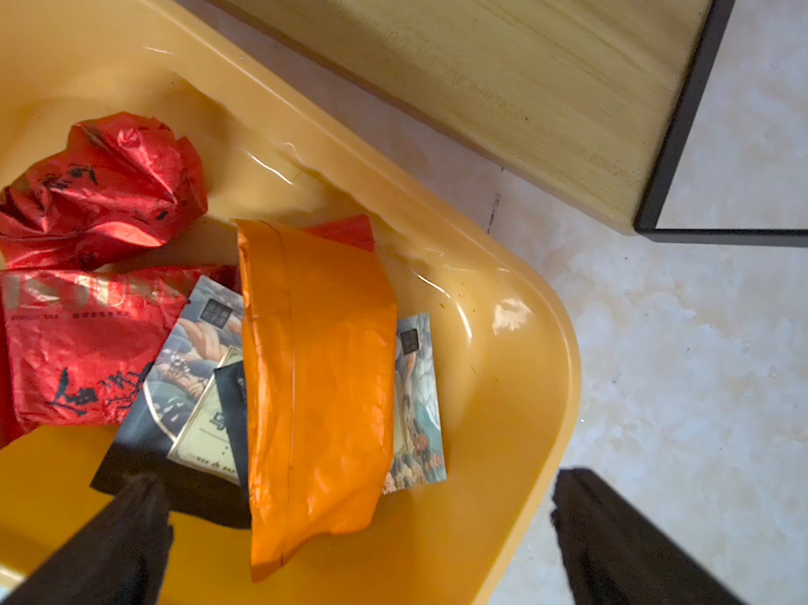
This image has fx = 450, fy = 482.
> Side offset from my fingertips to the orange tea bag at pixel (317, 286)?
0.6in left
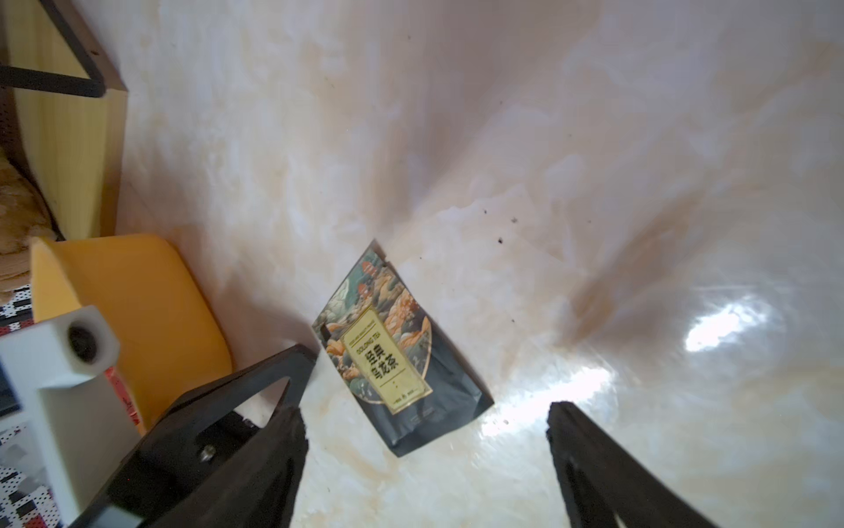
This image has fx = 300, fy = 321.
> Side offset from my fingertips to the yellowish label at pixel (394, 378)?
0.7in left
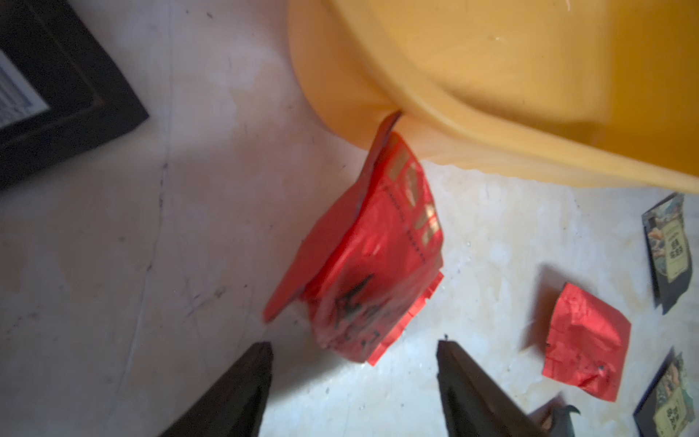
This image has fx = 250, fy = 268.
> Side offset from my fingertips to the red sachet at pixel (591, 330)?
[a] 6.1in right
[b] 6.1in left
a
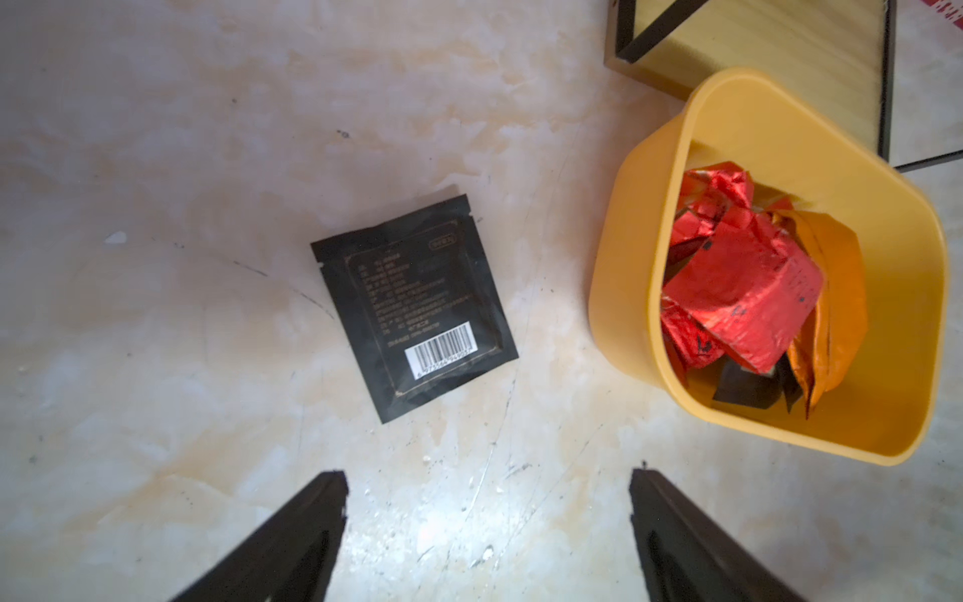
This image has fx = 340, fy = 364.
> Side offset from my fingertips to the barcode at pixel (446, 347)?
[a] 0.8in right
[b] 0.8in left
b
